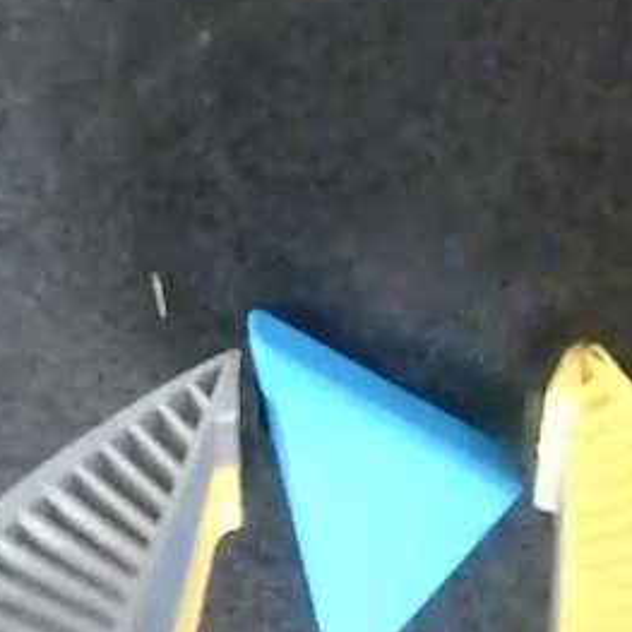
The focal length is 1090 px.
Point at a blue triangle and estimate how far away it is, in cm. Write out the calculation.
Position in the image: (376, 508)
Endpoints: (290, 504), (502, 451)
Span in the image = sqrt((502 - 290)^2 + (504 - 451)^2) = 219 px
Actual span ≈ 2.3 cm
Distance = focal length * actual span / span in the image = 1090 * 2.3 / 219 = 11.4 cm
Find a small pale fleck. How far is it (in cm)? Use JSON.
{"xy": [157, 289], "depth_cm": 11.0}
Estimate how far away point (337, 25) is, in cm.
9.9
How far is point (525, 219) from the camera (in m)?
0.11
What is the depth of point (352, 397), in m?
0.11
